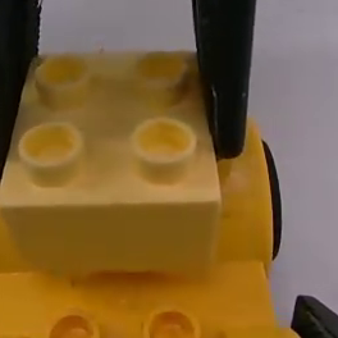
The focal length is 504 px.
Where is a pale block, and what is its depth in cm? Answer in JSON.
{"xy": [110, 140], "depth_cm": 8.2}
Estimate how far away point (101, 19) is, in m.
0.186
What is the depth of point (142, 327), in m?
0.088
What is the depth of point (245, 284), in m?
0.093
